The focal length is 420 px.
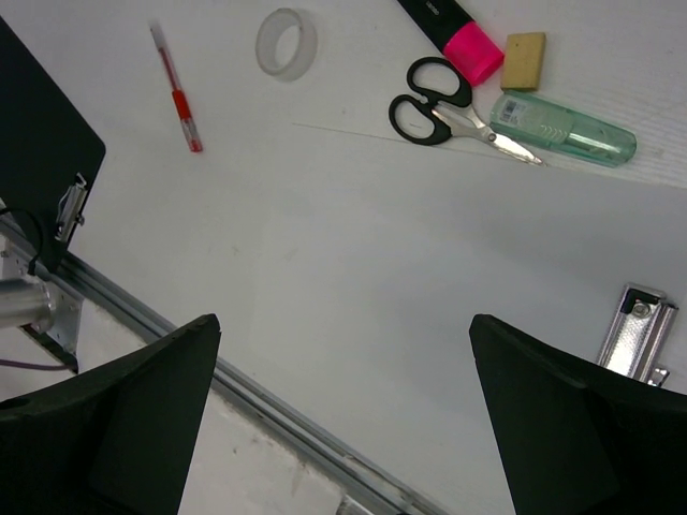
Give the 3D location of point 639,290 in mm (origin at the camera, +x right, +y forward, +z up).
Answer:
(174, 250, -18)

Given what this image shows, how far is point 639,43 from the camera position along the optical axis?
23.9 cm

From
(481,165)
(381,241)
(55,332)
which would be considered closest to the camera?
(481,165)

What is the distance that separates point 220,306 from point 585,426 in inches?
15.39

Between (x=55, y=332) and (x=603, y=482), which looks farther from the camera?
(x=55, y=332)

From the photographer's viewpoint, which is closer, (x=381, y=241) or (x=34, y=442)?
(x=34, y=442)

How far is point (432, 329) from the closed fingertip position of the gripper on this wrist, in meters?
0.185

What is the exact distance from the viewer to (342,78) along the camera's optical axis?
0.332 metres

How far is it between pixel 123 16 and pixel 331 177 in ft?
1.038

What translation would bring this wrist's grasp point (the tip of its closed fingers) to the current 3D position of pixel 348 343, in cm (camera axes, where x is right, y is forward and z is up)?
(0.1, 20.9, -4.7)

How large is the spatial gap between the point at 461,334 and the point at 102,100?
473 millimetres

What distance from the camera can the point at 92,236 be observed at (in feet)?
1.717

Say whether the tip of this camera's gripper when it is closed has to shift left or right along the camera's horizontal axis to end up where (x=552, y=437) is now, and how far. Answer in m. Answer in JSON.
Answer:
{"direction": "right", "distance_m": 0.046}

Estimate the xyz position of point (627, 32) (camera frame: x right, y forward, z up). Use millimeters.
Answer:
(161, 241, 131)

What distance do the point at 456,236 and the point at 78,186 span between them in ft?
1.535

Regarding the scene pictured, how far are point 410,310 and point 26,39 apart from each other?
0.609m

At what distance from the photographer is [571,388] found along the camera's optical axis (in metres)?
0.083

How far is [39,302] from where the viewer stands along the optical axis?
0.552 meters

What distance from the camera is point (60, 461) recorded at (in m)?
0.068

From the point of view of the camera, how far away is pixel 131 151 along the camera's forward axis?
0.469 metres

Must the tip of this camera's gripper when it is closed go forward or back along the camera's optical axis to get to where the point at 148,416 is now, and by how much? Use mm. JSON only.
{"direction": "back", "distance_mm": 51}

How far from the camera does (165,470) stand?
0.348ft

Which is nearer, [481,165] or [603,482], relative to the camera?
[603,482]

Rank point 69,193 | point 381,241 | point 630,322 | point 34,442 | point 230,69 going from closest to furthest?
1. point 34,442
2. point 630,322
3. point 381,241
4. point 230,69
5. point 69,193

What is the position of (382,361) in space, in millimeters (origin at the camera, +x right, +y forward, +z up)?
(27, 343, -82)

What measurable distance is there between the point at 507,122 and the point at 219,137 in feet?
0.867

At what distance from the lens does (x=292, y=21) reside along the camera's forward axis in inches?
13.56
